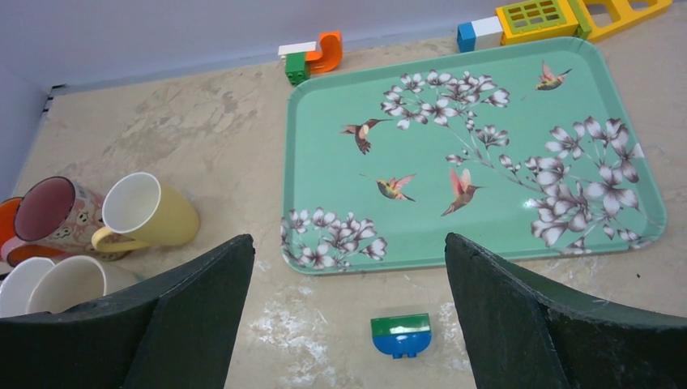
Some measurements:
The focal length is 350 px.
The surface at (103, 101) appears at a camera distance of 26 in.
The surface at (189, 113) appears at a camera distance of 24 in.
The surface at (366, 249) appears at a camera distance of 18 in.
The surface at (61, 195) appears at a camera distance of 17 in.
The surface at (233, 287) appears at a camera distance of 5 in.
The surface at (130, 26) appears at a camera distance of 23 in.
